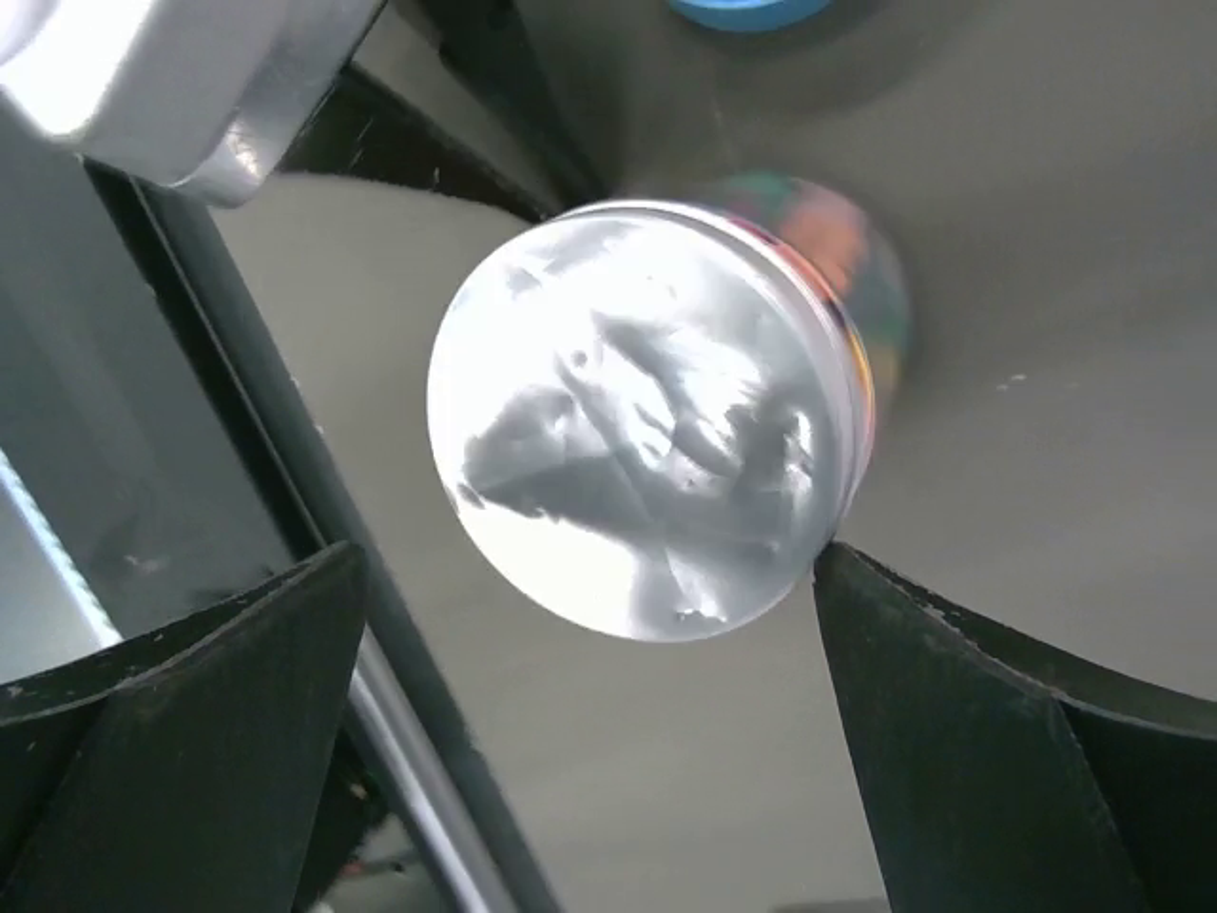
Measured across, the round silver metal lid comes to 7.9 cm.
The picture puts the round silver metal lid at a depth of 13.1 cm.
